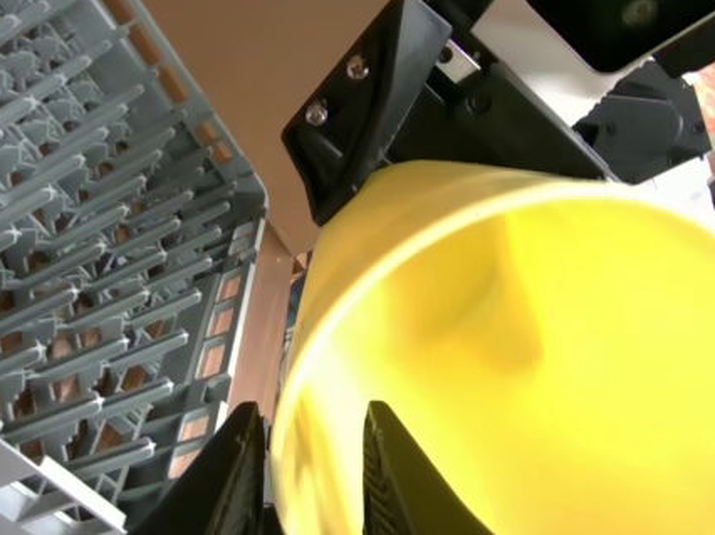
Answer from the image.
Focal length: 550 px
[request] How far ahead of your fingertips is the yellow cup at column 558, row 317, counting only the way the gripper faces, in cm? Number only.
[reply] 4.3
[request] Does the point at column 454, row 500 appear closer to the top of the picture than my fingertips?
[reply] no
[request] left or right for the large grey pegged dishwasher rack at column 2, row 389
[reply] left
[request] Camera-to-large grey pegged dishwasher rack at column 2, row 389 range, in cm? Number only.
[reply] 36.6
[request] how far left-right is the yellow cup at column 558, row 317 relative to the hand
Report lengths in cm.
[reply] right: 6.1
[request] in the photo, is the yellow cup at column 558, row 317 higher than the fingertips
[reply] yes
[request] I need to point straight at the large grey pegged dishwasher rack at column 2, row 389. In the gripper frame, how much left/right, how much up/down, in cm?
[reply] left: 21.4, then down: 18.3
